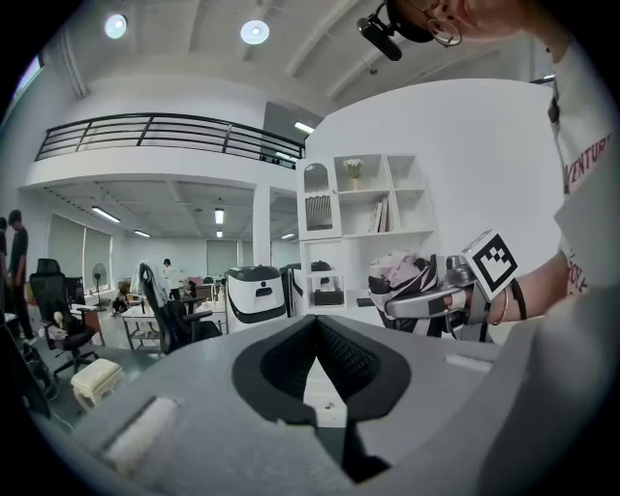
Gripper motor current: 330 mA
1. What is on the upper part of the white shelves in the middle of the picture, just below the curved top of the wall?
It is a vase of pale flowers.
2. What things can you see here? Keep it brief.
Gripper, people, office chairs, shelves, books, flowers, fan, balcony railing, ceiling lights, cube marker
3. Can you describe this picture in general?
A fisheye view past a dark gripper shows a bright, high-ceilinged workspace with a balcony, office chairs, white shelves and a person reaching in from the right.
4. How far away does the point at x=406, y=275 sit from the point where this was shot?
About 7.2 in
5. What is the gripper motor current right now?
330 mA
